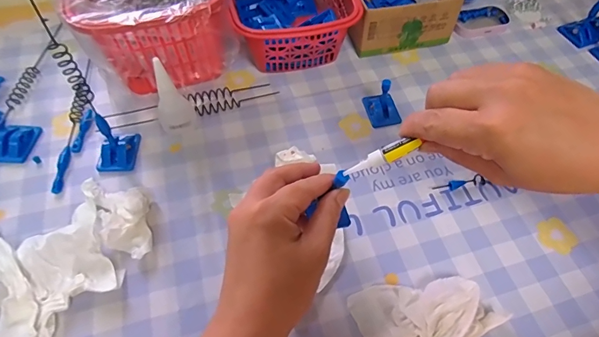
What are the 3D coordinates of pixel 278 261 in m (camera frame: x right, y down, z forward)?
(-0.012, 0.057, 0.249)

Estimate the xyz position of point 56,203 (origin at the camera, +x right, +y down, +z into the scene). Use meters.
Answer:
(-0.226, 0.032, 0.389)

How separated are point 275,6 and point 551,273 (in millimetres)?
435

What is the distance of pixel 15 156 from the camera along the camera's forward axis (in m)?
0.410

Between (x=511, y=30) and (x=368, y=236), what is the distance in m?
0.371

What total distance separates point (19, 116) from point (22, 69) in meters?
0.073

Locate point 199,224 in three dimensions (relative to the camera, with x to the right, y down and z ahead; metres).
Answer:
(-0.091, 0.051, 0.376)

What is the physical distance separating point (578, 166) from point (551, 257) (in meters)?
0.190

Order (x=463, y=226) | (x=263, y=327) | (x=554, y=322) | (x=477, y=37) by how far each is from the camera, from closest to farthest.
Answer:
1. (x=263, y=327)
2. (x=554, y=322)
3. (x=463, y=226)
4. (x=477, y=37)

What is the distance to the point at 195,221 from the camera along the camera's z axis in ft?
1.239

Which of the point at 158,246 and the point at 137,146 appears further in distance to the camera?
the point at 137,146

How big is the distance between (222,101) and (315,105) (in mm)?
104

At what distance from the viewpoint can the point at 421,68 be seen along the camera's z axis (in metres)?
0.482

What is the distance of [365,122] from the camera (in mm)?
439

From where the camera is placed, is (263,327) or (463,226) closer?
(263,327)

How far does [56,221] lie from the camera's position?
0.379 m

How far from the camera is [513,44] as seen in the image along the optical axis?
19.96 inches

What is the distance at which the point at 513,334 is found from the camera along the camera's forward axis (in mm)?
317

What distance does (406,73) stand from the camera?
47.8 centimetres

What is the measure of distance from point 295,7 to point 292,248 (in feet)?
1.254

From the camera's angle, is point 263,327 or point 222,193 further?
point 222,193

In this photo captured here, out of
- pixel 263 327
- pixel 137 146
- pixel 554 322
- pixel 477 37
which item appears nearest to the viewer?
pixel 263 327

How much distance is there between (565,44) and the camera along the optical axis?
19.94 inches
